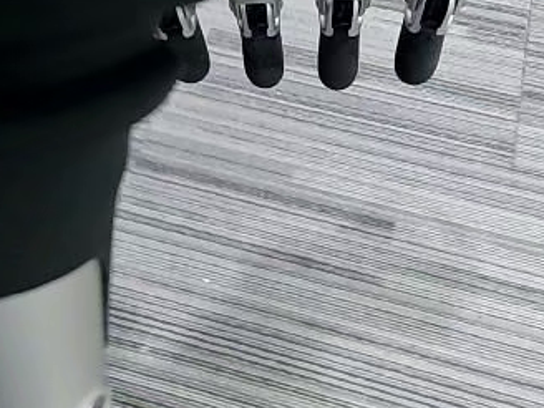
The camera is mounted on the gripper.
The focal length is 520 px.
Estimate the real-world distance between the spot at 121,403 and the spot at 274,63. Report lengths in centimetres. It comes to 47.0 centimetres.
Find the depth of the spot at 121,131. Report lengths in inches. Around 2.8 inches.
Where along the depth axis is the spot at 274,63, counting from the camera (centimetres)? 19.0 centimetres from the camera.
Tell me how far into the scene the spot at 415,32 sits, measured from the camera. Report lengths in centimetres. The camera is 15.9 centimetres from the spot at 415,32.
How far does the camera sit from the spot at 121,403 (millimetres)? About 553 millimetres.
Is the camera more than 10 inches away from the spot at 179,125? yes
